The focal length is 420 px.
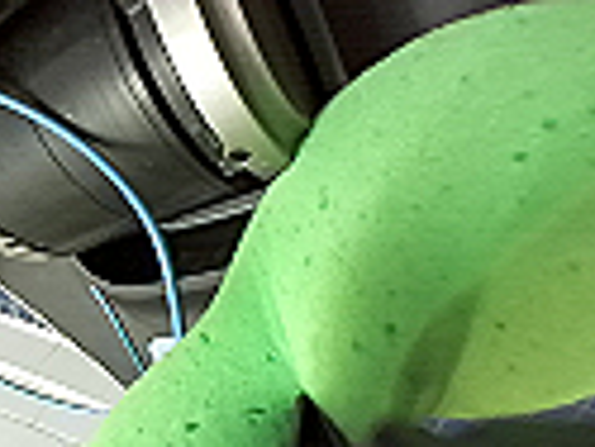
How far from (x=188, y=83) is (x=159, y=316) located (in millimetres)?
208

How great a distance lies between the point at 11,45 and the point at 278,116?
0.351 feet

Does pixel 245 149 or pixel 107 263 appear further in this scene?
pixel 107 263

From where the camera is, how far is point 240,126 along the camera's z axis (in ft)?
0.463

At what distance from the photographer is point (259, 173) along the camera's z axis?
6.45 inches

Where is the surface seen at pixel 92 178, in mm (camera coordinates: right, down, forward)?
(-83, -18, 161)

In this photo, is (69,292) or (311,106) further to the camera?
(69,292)

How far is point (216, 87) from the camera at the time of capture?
5.26 inches

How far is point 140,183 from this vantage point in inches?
6.32

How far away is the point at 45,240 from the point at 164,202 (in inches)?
2.83

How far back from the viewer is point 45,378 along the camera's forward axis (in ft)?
2.640

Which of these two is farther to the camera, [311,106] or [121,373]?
[121,373]

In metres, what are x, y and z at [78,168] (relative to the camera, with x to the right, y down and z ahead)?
(-0.088, -0.022, 0.159)

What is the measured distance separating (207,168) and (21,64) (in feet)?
0.264

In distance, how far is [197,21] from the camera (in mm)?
126

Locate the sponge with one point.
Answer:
(445, 216)

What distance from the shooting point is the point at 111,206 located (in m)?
0.174

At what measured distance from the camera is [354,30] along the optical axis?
195 millimetres

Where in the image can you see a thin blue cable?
(154,240)
